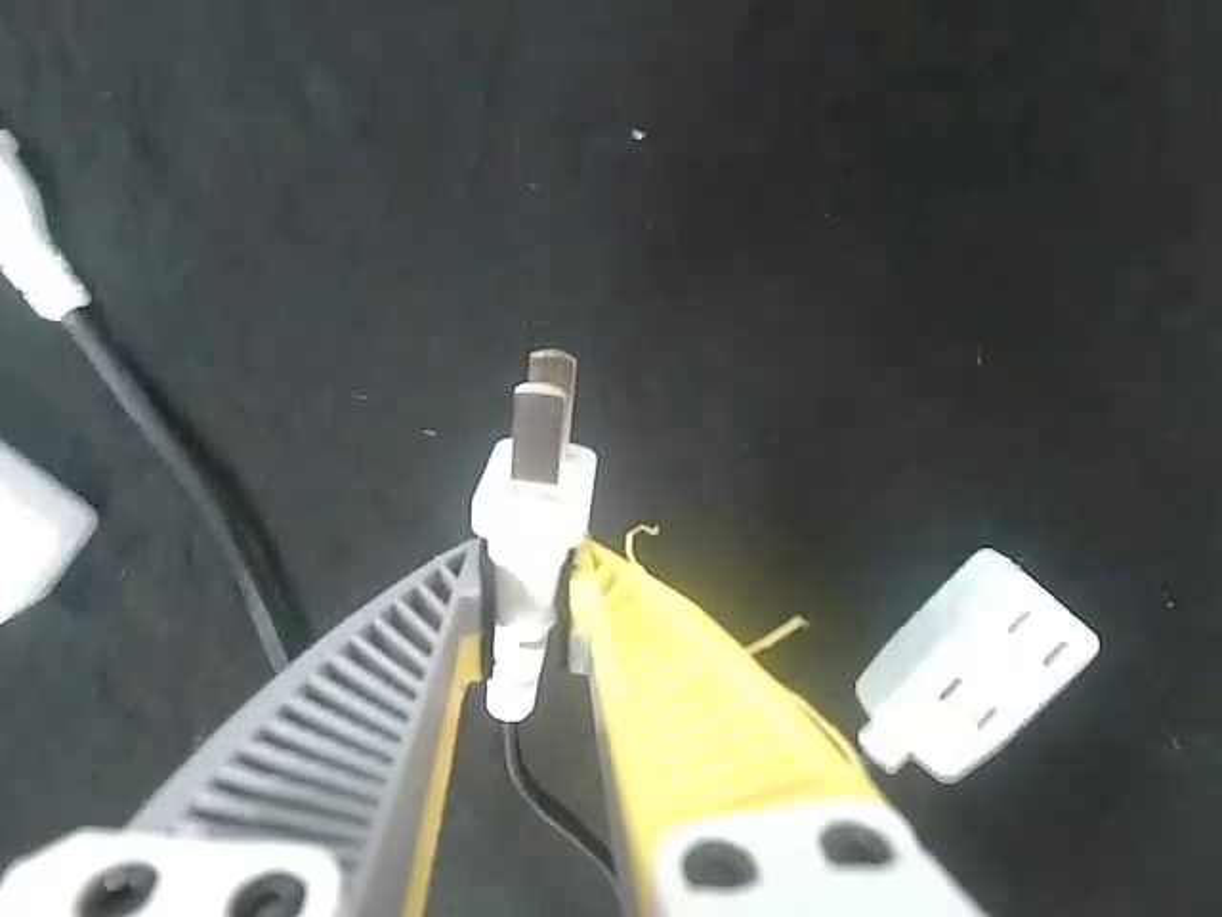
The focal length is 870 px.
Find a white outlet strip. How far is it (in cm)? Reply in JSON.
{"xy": [978, 665], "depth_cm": 19.7}
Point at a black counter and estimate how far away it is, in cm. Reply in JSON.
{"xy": [917, 230], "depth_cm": 19.9}
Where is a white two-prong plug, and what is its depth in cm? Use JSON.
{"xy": [529, 501], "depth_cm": 12.3}
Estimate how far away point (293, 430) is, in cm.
20.9
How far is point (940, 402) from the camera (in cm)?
20.4
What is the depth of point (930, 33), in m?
0.193
